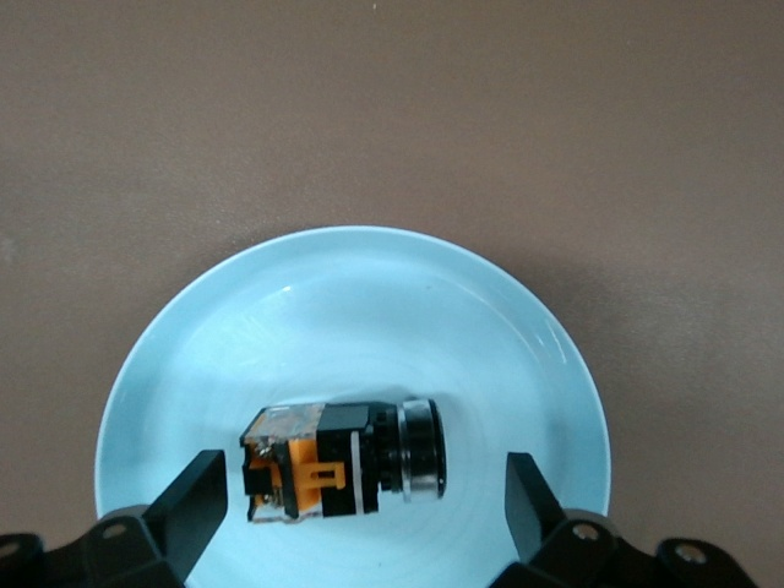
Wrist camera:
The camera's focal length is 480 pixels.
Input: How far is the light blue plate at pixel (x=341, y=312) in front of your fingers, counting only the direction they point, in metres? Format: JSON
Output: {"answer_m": 0.019}
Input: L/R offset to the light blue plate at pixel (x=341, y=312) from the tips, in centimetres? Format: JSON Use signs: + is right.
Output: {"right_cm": -1.0}
